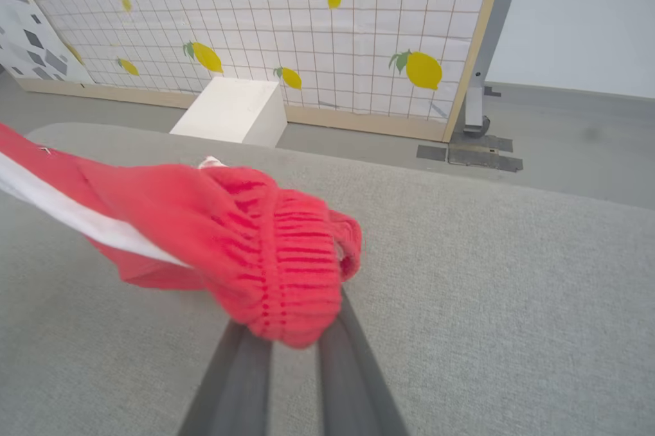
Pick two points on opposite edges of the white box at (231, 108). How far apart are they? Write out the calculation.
Physical size ≈ 26.2 cm
Edge pixels: (193, 104), (285, 116)
Apparent size = sqrt((285 - 193)^2 + (116 - 104)^2) = 93 px
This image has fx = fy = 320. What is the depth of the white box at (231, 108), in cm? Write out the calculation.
Distance = focal length * physical size / apparent size = 320 * 26.2 / 93 = 90.2 cm
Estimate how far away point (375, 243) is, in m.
0.313
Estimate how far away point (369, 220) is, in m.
0.331
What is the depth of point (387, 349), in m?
0.254
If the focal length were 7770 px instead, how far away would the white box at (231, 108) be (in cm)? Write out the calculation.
Distance = focal length * physical size / apparent size = 7770 * 26.2 / 93 = 2189.0 cm
